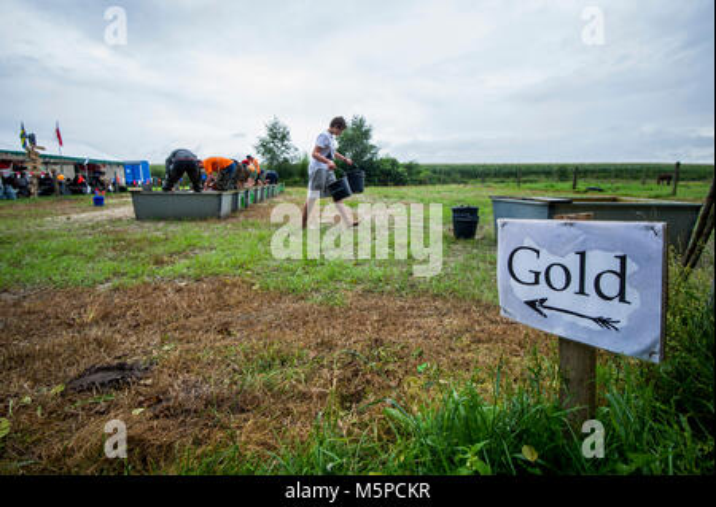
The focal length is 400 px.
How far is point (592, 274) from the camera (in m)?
1.016
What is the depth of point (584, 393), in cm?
104.7
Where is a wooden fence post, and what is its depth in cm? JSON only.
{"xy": [578, 367], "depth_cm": 105.8}
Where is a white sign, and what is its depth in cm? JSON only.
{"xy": [586, 282], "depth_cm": 102.1}
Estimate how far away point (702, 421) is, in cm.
100.9
